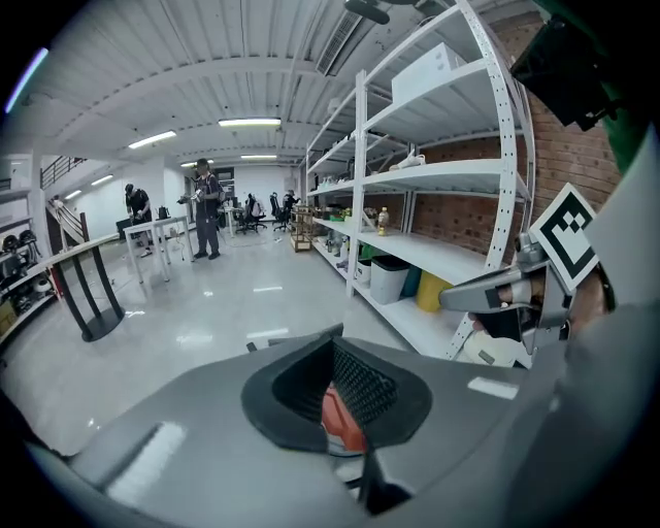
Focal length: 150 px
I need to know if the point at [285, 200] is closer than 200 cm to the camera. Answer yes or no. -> no
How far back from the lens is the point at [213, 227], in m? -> 2.262
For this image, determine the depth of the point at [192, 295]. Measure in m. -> 1.284
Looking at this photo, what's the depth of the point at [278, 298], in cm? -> 136.8
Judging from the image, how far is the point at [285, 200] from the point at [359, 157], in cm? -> 383.2
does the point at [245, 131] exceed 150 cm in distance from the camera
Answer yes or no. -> yes
